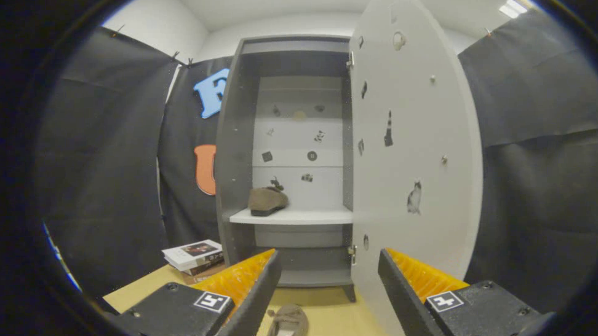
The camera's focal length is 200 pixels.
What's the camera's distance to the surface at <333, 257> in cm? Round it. Roughly 62 cm.
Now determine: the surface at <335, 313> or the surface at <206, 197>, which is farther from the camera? Probably the surface at <206, 197>.
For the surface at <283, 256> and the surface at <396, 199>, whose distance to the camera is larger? The surface at <283, 256> is the more distant one.
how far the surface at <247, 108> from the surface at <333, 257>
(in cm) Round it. Somewhere around 68 cm.
